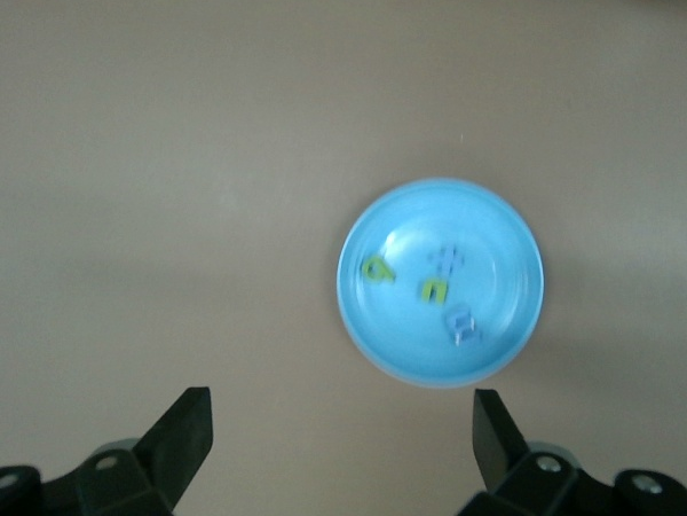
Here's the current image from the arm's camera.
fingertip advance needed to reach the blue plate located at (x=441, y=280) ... 28.9 centimeters
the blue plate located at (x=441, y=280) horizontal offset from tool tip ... right: 8.2 centimeters
